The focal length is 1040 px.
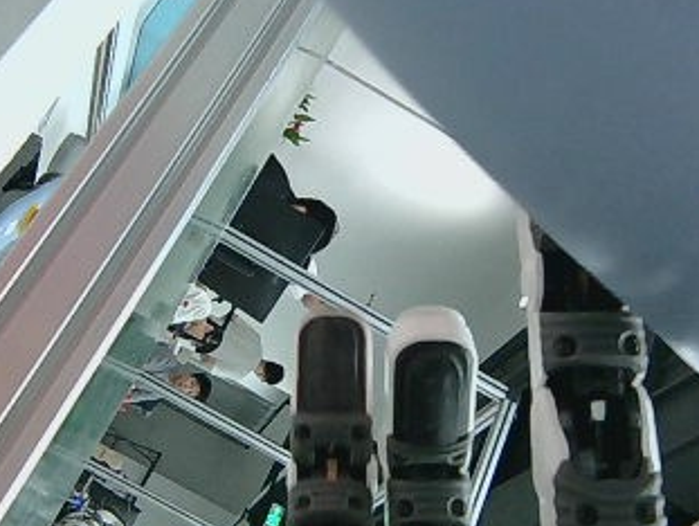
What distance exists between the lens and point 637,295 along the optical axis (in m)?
0.14

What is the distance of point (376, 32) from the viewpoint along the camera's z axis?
127mm

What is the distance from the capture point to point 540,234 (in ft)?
0.54

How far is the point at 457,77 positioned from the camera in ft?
0.42

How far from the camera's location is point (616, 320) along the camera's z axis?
167mm

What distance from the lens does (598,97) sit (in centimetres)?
12.5

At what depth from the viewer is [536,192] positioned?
0.447 ft

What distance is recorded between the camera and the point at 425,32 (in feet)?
0.41

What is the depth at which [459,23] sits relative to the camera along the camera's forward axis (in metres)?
0.12
